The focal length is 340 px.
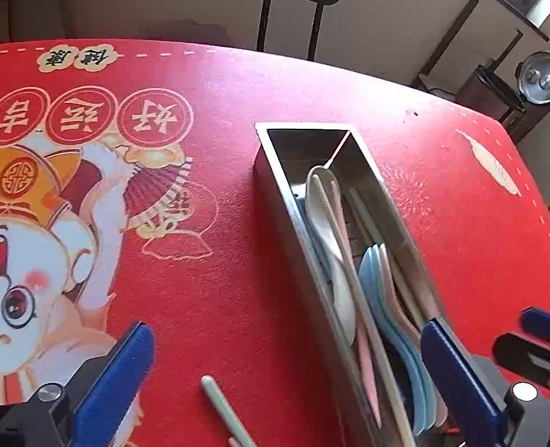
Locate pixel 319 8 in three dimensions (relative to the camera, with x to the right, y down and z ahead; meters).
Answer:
(0.113, -0.566, 0.760)

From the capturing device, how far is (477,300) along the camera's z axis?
0.950 feet

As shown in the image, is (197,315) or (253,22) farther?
(253,22)

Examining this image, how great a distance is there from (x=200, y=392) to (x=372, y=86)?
0.422 meters

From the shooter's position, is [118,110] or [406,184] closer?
[118,110]

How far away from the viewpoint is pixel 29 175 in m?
0.220

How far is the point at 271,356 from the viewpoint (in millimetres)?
211

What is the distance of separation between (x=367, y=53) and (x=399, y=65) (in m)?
0.168

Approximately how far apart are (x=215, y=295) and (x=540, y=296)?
39.4cm

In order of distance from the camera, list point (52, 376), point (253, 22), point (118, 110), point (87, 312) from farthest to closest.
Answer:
point (253, 22) → point (118, 110) → point (87, 312) → point (52, 376)

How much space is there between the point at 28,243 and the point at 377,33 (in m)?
1.277

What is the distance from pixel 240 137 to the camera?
304mm

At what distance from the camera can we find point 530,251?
1.195 feet

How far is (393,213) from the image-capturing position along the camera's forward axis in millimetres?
256

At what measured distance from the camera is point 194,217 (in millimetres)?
248

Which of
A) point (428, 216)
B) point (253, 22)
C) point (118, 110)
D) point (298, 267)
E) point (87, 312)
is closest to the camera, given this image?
point (87, 312)

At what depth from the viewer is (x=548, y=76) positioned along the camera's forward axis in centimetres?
98.0

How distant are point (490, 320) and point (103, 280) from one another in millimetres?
344

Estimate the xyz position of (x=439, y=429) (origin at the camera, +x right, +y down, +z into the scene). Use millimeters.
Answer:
(127, 161, 206)

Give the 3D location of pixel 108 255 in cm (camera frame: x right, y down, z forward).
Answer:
(-11.5, 2.2, 21.3)

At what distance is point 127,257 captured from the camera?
0.217 meters

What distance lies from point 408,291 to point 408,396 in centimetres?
8.2

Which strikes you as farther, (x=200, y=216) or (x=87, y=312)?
(x=200, y=216)
